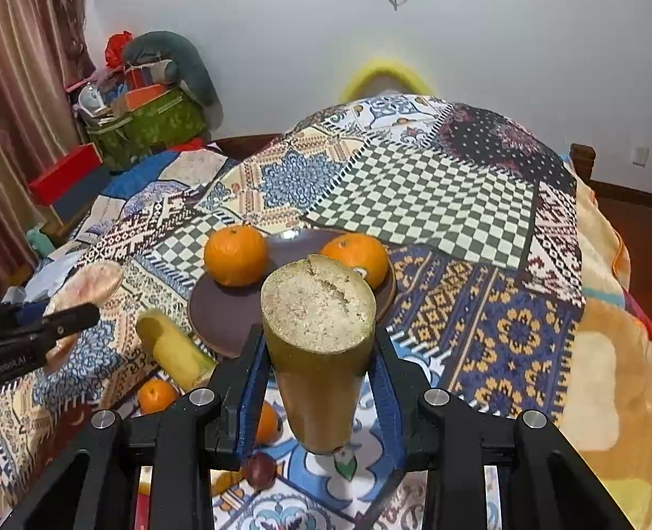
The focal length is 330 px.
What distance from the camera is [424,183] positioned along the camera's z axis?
1.398ft

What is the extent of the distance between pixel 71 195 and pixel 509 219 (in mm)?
1219

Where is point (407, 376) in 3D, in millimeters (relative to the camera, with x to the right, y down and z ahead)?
(23, 31, 87)

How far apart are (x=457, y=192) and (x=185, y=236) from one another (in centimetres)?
35.0

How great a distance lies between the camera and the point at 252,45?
126.6 cm

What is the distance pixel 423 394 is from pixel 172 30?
1918mm

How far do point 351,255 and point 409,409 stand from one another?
204 mm

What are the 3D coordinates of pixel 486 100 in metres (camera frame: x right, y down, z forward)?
(0.666, -0.664, 1.130)

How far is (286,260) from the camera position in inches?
13.59

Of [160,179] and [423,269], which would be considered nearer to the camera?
[423,269]

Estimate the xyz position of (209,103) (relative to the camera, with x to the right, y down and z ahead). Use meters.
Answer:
(-0.593, -0.828, 1.494)

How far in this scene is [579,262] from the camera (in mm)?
285

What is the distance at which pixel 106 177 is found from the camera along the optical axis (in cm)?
98.3

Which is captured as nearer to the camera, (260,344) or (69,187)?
(260,344)

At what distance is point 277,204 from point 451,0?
1.137m

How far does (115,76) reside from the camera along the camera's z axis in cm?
132.4

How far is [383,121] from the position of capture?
514 mm

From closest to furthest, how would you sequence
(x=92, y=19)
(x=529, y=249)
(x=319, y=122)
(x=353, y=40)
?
(x=529, y=249) → (x=319, y=122) → (x=353, y=40) → (x=92, y=19)

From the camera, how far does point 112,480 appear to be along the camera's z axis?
0.047m

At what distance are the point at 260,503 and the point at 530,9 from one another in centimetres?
148.6

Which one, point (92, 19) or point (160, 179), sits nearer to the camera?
point (160, 179)

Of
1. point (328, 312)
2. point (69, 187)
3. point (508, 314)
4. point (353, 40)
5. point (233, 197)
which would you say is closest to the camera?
point (328, 312)

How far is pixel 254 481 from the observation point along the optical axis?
0.173 m
